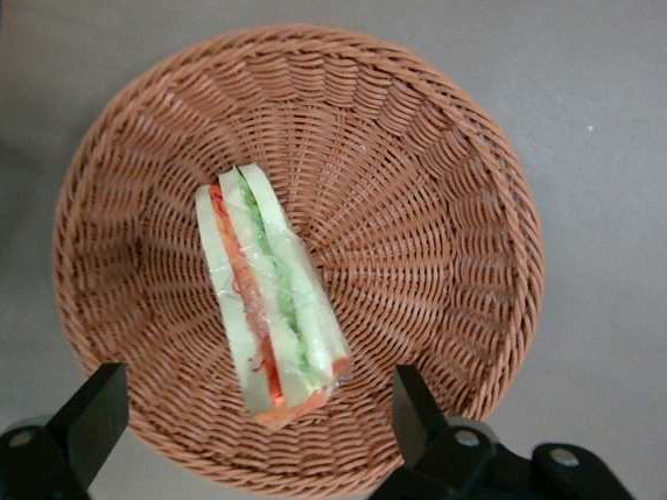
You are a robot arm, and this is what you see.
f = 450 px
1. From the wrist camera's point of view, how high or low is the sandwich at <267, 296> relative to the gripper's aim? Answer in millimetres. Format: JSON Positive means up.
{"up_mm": 7}
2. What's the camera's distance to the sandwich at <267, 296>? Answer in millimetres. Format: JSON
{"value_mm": 224}
